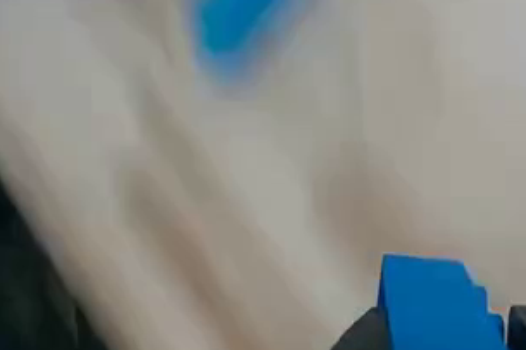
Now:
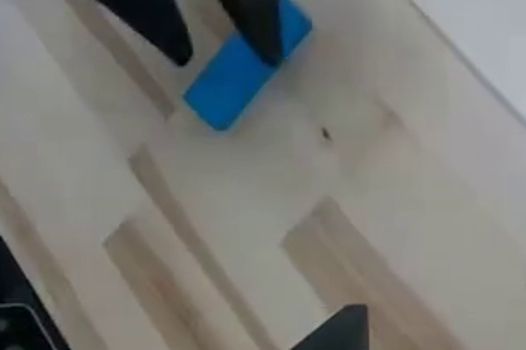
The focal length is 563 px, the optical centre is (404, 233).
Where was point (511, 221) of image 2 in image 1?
out of view
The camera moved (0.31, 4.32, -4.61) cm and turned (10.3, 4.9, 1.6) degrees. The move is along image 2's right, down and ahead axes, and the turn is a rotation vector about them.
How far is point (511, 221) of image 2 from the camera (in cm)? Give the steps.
Same point in image 1: out of view, so can't triangulate
Estimated depth ≈ 26.1 cm
